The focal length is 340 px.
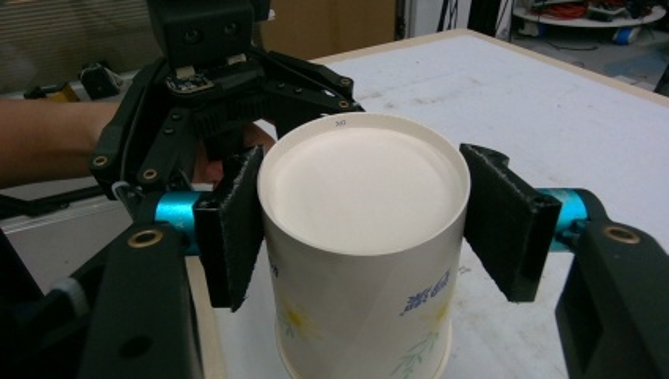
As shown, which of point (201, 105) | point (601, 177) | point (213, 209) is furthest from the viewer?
point (601, 177)

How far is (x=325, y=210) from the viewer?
0.248 ft

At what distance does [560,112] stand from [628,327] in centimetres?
41.5

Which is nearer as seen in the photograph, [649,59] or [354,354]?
[354,354]

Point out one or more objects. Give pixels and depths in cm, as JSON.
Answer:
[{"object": "paper cup", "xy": [362, 237], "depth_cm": 7.0}]

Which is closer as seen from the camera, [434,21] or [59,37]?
[59,37]

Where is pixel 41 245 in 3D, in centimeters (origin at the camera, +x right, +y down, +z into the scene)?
(-100.3, 19.4, 116.6)

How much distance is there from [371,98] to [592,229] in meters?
0.402

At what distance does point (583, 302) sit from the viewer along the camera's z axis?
66mm

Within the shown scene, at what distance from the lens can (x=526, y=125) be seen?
1.217 ft

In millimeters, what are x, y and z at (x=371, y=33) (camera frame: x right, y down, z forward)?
(208, -864, 1908)

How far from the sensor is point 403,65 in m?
0.523

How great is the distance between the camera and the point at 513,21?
8.524 ft

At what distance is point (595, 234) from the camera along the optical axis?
0.062m

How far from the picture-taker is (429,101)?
42.7 centimetres

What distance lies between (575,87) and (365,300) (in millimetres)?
490

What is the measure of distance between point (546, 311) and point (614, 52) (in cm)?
278.1

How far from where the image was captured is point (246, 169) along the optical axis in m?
0.076
